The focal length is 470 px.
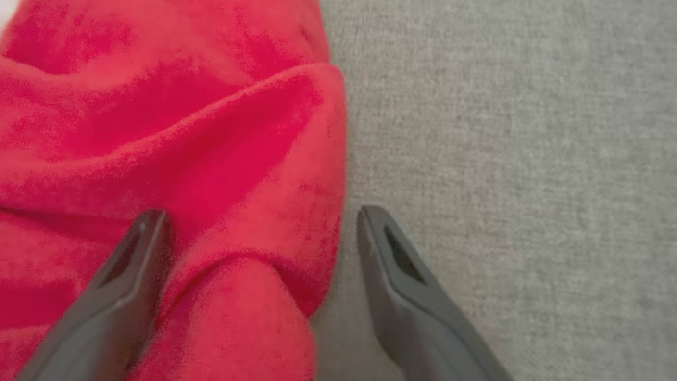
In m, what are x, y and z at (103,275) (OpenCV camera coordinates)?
(-0.043, 0.016, 0.082)

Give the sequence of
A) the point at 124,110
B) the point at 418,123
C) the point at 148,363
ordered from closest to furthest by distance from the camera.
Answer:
1. the point at 148,363
2. the point at 124,110
3. the point at 418,123

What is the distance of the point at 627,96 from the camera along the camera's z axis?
130 millimetres

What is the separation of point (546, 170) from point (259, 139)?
2.71 inches

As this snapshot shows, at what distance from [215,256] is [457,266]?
0.175 ft

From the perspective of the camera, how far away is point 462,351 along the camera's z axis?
7.5 centimetres

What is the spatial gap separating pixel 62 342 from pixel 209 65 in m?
0.065

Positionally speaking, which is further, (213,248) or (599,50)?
(599,50)

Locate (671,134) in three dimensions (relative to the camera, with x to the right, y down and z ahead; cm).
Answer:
(8.0, -1.3, 12.4)

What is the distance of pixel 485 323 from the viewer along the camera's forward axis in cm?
10.2

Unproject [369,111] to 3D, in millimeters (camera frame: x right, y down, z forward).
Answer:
(8, -21, 131)

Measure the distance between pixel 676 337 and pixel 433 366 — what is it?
0.191 ft

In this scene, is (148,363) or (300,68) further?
(300,68)

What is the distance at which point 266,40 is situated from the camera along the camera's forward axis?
11.0 cm

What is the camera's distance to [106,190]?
101 mm

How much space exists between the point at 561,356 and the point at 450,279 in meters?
0.025

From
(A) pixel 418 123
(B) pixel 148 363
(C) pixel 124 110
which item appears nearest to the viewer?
(B) pixel 148 363

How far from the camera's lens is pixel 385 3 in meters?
0.155

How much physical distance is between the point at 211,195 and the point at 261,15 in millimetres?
44

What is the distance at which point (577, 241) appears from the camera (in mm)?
110

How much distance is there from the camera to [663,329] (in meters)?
0.100

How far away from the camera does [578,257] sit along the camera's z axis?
10.8cm

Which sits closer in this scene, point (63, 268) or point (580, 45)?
point (63, 268)
